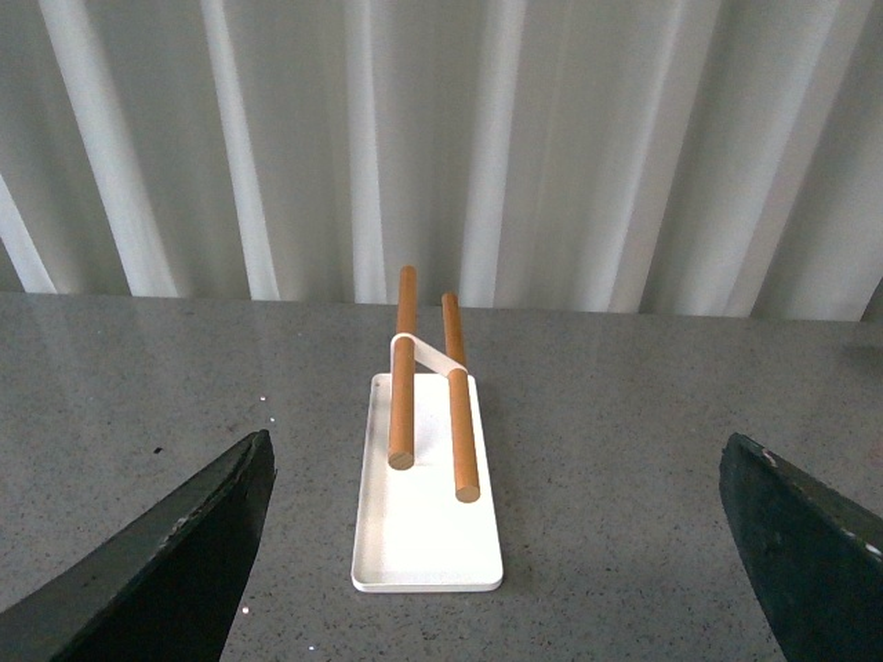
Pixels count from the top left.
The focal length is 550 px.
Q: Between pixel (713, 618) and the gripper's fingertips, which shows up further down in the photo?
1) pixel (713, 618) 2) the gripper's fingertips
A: 1
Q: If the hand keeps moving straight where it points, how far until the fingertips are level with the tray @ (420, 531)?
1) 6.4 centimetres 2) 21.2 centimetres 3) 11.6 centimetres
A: 2
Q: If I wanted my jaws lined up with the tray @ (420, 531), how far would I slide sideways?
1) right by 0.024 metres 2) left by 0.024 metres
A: 2
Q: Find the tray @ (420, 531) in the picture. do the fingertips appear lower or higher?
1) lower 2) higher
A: 2
